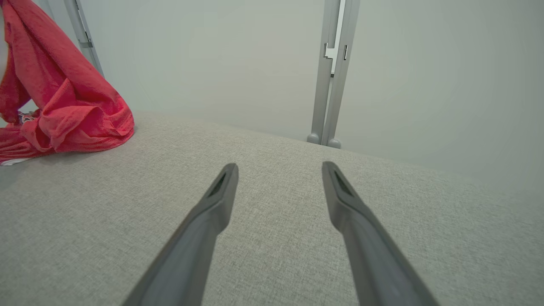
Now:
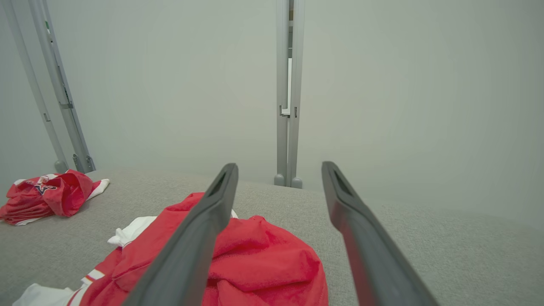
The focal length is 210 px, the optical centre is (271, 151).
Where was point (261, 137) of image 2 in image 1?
[296, 85]
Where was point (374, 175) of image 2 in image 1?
[437, 142]
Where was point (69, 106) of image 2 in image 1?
[89, 45]
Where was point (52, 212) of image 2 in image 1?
[44, 152]
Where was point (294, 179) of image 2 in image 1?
[331, 140]
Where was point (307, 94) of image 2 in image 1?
[364, 26]
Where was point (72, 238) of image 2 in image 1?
[55, 185]
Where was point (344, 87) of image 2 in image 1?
[420, 17]
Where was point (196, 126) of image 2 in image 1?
[220, 70]
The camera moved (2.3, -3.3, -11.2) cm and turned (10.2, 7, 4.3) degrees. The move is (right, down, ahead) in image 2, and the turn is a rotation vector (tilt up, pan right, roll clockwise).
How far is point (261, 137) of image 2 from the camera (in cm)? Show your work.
Match in image 1: (296, 85)
Lens distortion: small
With the camera's turn undone = (296, 85) rotated by (-10.2, -7, -4.3) degrees = (266, 124)
Disparity in y = 124 − 137 = -13 px
Pixels from centre = 124 − 151 = -27 px
Depth = (focal length × move down − pixels from centre × move ahead) / disparity = (210 × (-3.3) − (-27) × (-11.2)) / (-13) = (-693 − 302.4) / (-13) = -995.4 / (-13) = 76.6 cm
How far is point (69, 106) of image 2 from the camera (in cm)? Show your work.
Match in image 1: (89, 45)
Lens distortion: too large to triangulate
Depth ≈ 95.0 cm
